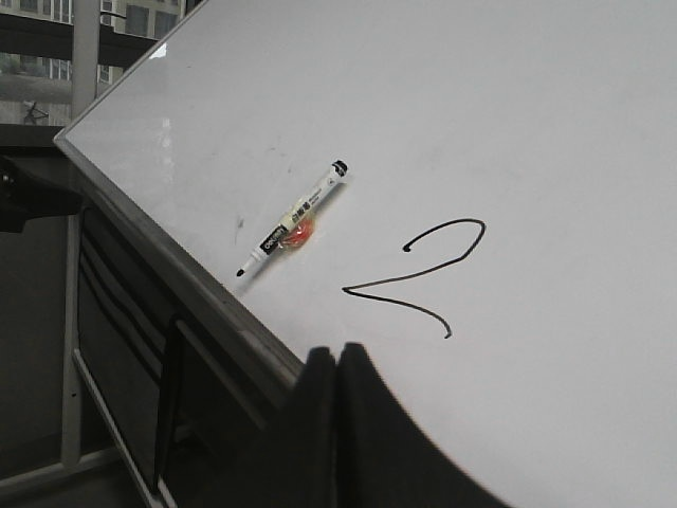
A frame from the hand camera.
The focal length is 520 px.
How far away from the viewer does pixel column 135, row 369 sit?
76.3 centimetres
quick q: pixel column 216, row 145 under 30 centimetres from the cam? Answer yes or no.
no
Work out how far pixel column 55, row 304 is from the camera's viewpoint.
107.2 centimetres
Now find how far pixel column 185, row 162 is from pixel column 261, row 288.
26.3 centimetres
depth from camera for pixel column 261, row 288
45.3 centimetres
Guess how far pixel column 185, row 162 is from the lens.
63.9 centimetres
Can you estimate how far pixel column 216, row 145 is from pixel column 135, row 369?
36.4 centimetres
